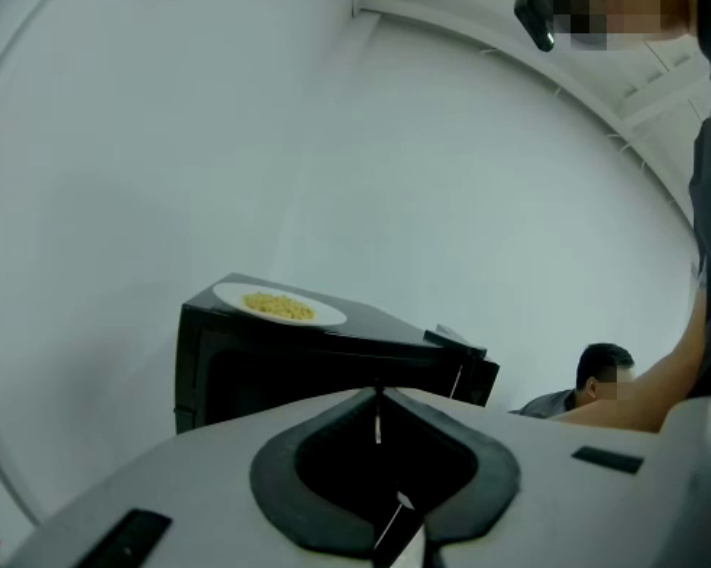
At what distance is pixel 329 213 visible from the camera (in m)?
0.94

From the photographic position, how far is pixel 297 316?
8.61 inches

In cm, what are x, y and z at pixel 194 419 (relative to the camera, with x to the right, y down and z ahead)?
(-15.8, 13.0, 17.0)

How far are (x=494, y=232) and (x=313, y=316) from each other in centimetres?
103.6

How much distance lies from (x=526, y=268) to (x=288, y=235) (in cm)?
118.2

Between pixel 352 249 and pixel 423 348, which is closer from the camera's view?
pixel 423 348

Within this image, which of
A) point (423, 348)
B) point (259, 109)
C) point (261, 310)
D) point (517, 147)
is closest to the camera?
point (261, 310)

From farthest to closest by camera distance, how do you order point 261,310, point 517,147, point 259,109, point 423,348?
point 517,147 → point 259,109 → point 423,348 → point 261,310

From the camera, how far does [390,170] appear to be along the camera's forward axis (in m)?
0.93

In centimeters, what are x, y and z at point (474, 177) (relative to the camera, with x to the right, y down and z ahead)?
(57.4, -52.7, 91.1)

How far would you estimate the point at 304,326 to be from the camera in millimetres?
214

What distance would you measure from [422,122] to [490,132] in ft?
1.26

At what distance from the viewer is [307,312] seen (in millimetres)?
234

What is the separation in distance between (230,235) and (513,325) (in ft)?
4.42

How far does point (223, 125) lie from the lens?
53.3cm

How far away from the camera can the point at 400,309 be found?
95.8 centimetres

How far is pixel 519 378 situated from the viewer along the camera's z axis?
3.143ft

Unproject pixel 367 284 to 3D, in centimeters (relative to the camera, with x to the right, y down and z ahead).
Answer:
(5.1, 0.3, 95.7)

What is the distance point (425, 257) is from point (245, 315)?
0.87m

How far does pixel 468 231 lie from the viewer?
0.93 metres

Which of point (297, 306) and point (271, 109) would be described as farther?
point (271, 109)

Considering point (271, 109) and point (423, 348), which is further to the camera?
point (271, 109)

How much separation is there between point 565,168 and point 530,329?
39.93 inches
